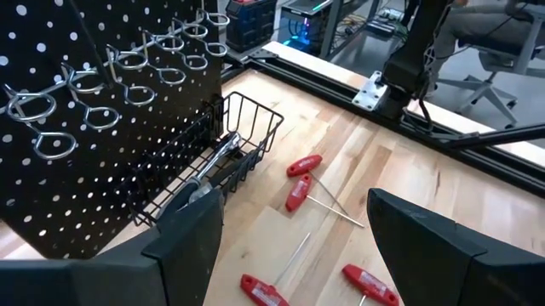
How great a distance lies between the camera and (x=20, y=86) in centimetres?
19.6

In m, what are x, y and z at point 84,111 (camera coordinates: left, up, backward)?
(0.171, 0.039, -0.247)

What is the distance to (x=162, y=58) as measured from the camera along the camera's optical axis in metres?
0.306

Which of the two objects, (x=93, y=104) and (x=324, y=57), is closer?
(x=93, y=104)

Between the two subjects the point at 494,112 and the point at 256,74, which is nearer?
the point at 256,74

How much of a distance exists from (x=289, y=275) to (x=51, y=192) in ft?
0.928

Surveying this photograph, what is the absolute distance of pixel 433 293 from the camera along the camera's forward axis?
7.1cm

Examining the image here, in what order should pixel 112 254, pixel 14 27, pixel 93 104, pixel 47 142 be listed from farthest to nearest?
pixel 93 104
pixel 47 142
pixel 14 27
pixel 112 254

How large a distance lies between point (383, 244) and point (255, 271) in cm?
30.5

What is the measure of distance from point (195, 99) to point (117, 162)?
0.141m

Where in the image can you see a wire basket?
[242, 165]

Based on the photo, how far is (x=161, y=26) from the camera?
11.45 inches

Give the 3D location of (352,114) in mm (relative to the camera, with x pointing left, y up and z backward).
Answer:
(-182, 95, -637)

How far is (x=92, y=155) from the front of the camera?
0.273 metres

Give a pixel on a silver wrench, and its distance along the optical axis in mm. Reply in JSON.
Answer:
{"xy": [216, 157], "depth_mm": 452}

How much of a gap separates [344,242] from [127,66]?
0.358 meters

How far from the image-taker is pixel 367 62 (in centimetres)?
251.2

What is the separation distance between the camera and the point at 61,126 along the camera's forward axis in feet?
0.763

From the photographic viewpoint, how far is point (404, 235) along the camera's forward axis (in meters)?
0.082
